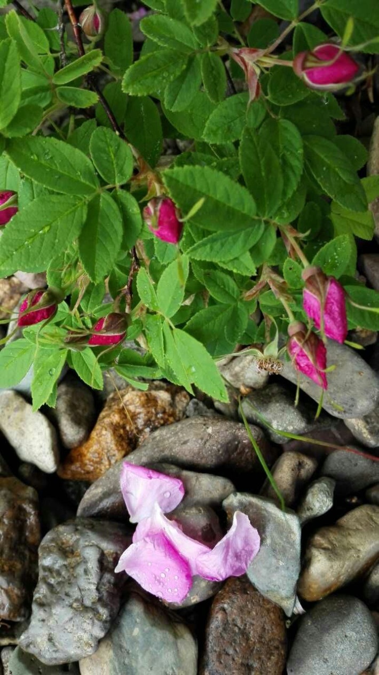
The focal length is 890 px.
<question>Tell me the distance from the camera to the magenta flower bud at (325, 303). In centimeters, please. Answer in JSON.</question>
<answer>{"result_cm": 27.2}</answer>
<question>The green leaf at (215, 195) — depth (centimeters)? Answer in JSON.</question>
<answer>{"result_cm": 27.4}</answer>
<question>I'd like the distance from the camera to the rock at (115, 502). In centimeters, please. Answer in JSON.</question>
<answer>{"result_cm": 41.3}</answer>
<question>In this picture, how far from the camera is the dark gray rock at (74, 590) (centimeters)? Answer in JSON.</question>
<answer>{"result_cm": 38.6}</answer>
<question>Estimate depth: the pink flower petal at (157, 567). In centimeters, please. Answer in JSON.</question>
<answer>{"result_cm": 37.4}</answer>
<question>What's the distance between the spot at (164, 216) and the rock at (115, 502) (centimeters)? Answer in JSON.</question>
<answer>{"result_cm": 17.9}</answer>
<question>Ranking the spot at (2, 509) and the spot at (164, 216) by distance from the camera, which comes out farther? Answer in JSON.</question>
<answer>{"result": "spot at (2, 509)"}</answer>
<question>Give me the range from the camera to the spot at (363, 569). In centimeters, please. Answer in JSON.</question>
<answer>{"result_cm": 40.2}</answer>
